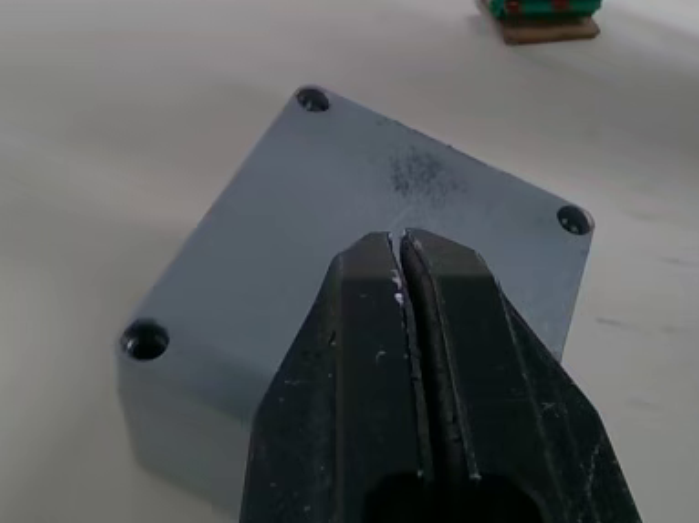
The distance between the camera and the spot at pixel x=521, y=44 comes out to 11.1 inches.
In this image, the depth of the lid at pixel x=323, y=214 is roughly 5.9 inches.
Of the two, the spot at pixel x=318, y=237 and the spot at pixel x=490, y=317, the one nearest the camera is the spot at pixel x=490, y=317.
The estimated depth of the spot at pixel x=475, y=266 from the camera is 3.2 inches.
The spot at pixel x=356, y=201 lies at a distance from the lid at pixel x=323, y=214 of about 0.3 inches.
